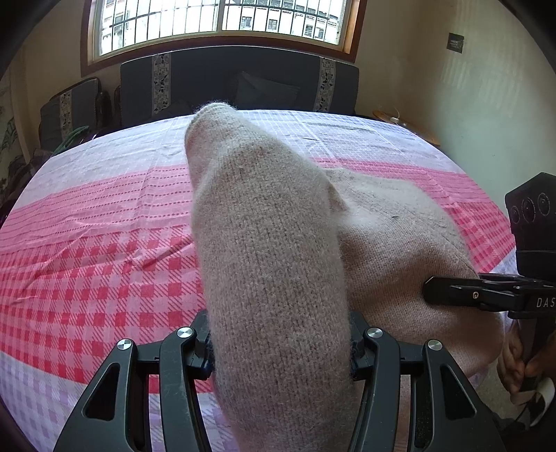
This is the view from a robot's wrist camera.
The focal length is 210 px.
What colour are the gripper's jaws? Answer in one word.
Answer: Black
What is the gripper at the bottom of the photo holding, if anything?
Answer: It is holding a piece of beige, speckled fabric.
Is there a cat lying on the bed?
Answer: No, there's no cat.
How much is the distance from the beige knitted garment at pixel (271, 243) to the spot at pixel (243, 83)? Measure in inches. Tell me briefly.
Answer: ~48.1 inches
